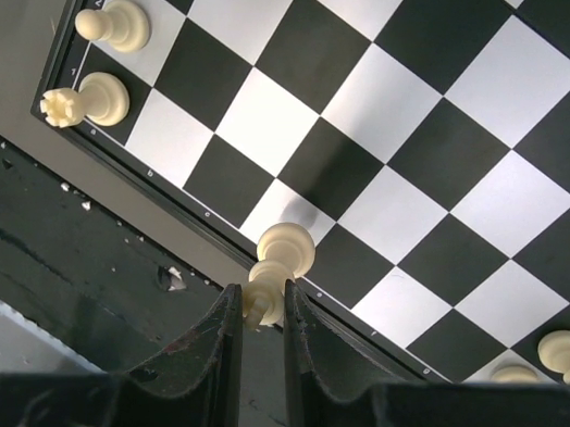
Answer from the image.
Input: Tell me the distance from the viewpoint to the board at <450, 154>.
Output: 0.180 m.
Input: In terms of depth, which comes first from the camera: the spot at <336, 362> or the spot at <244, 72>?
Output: The spot at <336, 362>.
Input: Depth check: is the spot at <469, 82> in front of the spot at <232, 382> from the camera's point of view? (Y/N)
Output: N.
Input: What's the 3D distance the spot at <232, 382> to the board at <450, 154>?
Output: 0.139 m.
